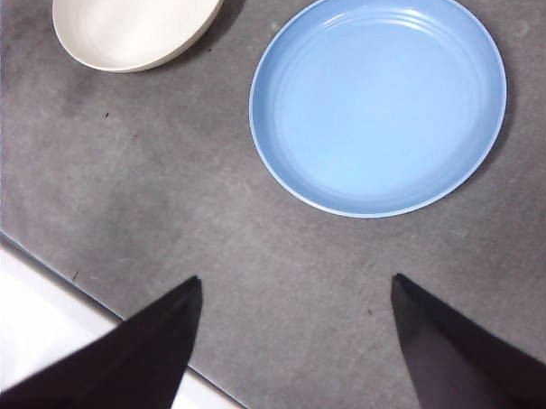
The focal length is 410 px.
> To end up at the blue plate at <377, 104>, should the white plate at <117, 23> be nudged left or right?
right
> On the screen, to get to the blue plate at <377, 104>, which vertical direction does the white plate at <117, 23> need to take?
down
